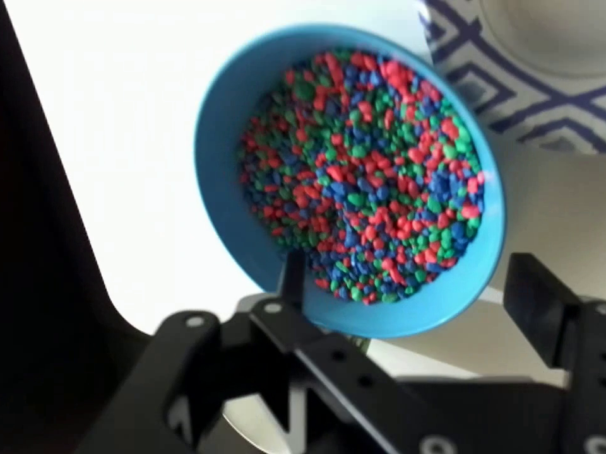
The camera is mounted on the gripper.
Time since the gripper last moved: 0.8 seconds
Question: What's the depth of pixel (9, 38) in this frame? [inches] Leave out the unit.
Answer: 31.4

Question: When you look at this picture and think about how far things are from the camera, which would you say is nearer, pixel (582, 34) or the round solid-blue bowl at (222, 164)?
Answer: pixel (582, 34)

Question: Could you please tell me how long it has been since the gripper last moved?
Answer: It has been 0.8 seconds since the gripper last moved.

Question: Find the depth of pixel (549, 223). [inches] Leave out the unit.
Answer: 10.4

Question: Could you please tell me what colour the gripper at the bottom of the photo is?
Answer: Black

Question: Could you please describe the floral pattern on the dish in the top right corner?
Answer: The pattern on that dish is actually geometric, with angular blue lines on white, rather than floral.

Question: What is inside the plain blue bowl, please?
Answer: Small multicoloured pebbles

